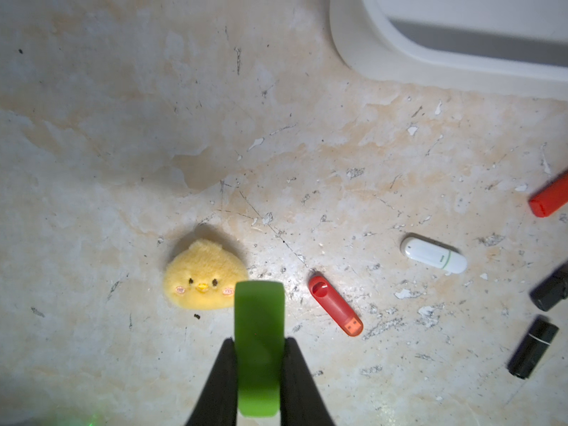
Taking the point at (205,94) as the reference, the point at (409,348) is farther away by 6.3 centimeters.
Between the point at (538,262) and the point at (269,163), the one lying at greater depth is the point at (538,262).
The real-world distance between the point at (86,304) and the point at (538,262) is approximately 39.2 centimeters.
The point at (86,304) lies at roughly 18.3 centimeters from the camera.
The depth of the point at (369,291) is 21.5 centimeters.
